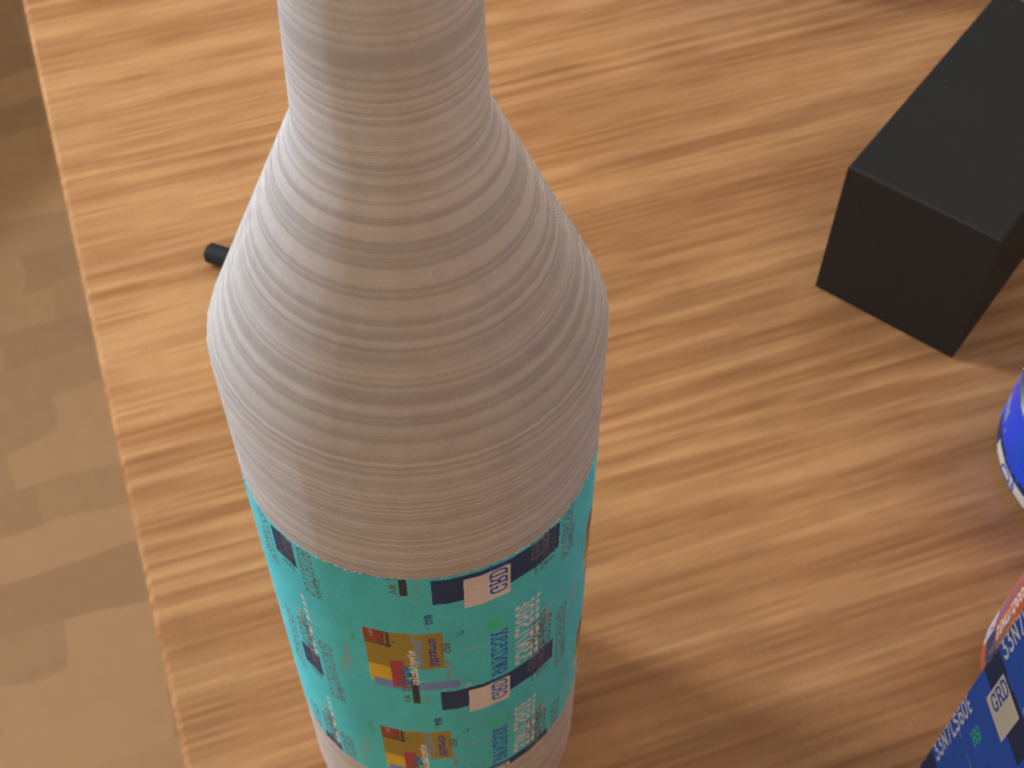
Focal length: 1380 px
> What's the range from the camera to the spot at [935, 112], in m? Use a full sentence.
In this image, the depth of the spot at [935, 112] is roughly 0.475 m.
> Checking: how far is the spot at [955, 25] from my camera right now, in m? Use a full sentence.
Along the camera's viewing axis, the spot at [955, 25] is 0.597 m out.
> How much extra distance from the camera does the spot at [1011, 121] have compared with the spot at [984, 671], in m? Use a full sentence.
From the camera, the spot at [1011, 121] is more distant than the spot at [984, 671] by 0.188 m.
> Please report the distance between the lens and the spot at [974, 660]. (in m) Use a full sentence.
The image puts the spot at [974, 660] at a depth of 0.421 m.
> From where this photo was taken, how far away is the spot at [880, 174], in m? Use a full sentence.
Looking through the camera, the spot at [880, 174] is about 0.457 m away.
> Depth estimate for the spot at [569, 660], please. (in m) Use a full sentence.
The spot at [569, 660] lies at roughly 0.349 m from the camera.
